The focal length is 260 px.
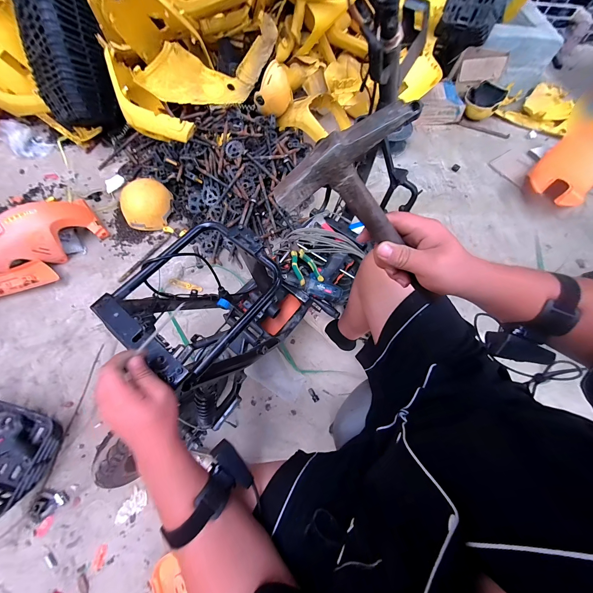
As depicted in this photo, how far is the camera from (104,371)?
0.320 meters

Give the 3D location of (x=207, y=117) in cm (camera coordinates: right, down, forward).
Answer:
(-48.3, -96.9, 142.3)

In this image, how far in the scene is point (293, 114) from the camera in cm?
149.7

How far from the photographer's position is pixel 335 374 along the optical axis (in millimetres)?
1044

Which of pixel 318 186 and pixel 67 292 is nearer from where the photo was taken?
pixel 318 186

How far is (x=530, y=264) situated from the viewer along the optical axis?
154.9 centimetres

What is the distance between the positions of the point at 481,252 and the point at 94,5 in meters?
2.168

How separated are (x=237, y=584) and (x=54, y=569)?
0.883 metres

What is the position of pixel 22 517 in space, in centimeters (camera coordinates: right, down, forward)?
(-83.1, 67.2, 79.1)

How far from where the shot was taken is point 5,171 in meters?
1.442

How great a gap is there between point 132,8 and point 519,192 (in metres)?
2.388

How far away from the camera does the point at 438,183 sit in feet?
5.280

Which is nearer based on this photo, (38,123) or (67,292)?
(67,292)

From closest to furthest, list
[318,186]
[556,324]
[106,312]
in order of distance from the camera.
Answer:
1. [318,186]
2. [556,324]
3. [106,312]

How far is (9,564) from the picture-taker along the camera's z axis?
749mm

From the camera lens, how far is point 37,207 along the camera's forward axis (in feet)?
3.539

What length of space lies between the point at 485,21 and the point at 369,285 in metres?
2.305

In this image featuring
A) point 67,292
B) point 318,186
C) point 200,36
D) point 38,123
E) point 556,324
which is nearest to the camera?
point 318,186

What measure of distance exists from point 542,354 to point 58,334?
4.770ft

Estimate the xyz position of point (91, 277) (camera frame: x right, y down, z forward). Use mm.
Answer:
(-923, -84, 1176)

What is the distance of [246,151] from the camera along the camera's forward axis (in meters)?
1.266

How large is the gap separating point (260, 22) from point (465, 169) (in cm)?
156.7

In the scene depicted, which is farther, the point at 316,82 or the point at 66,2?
the point at 316,82
